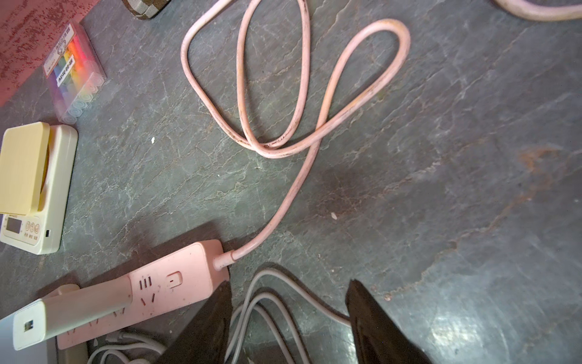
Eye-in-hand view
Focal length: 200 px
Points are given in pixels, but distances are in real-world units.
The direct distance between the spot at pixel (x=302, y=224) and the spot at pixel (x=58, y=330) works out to 0.20 metres.
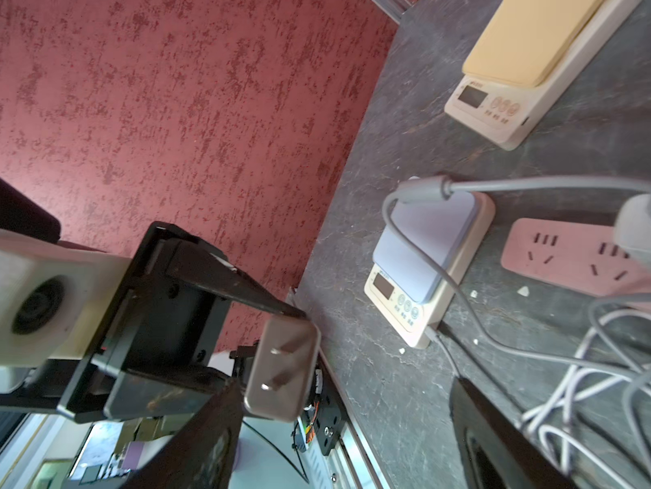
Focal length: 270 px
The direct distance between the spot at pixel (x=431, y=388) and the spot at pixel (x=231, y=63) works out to 0.67 metres.
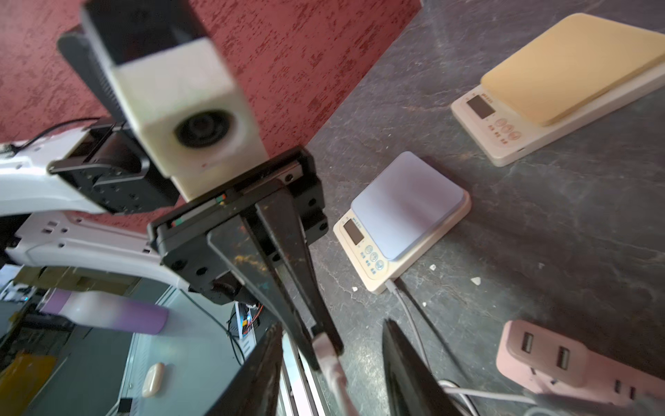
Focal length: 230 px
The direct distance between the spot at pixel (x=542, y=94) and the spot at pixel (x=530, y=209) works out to 0.13 metres.
